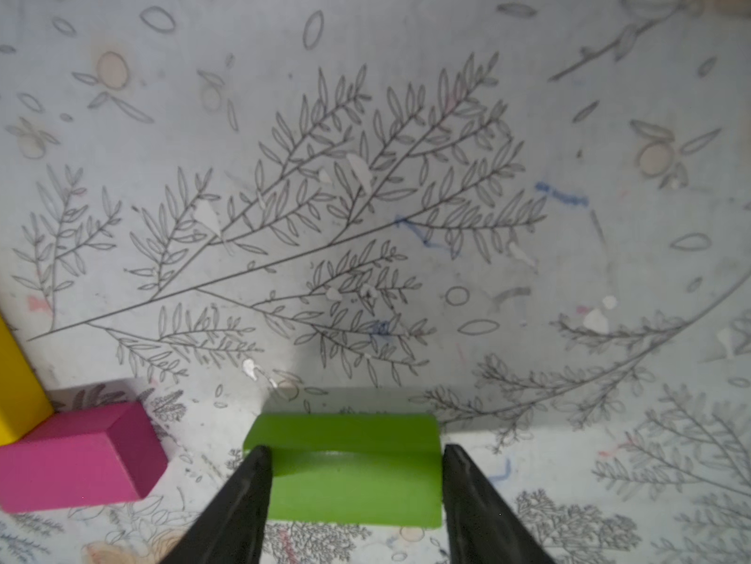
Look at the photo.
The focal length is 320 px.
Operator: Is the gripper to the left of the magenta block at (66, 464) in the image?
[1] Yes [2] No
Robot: 2
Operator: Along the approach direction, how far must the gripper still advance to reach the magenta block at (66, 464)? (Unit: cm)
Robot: 0.6 centimeters
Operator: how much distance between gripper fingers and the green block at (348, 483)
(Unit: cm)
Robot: 0.7 centimeters
